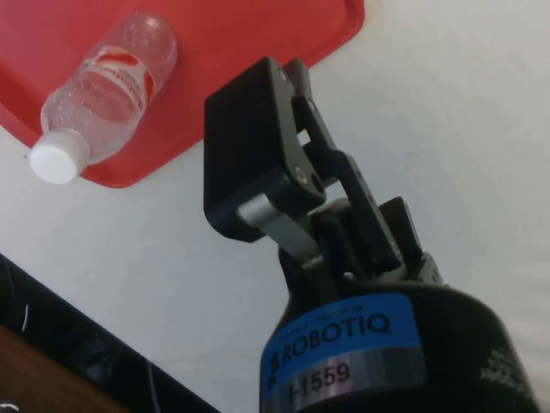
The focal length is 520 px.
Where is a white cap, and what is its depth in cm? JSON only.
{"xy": [60, 155], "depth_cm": 33.1}
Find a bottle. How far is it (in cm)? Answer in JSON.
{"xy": [90, 116], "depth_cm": 35.8}
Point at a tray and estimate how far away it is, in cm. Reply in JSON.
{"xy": [46, 36], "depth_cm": 52.0}
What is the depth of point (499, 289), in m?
0.699
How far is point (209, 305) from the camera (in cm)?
75.8
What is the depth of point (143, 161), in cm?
60.0
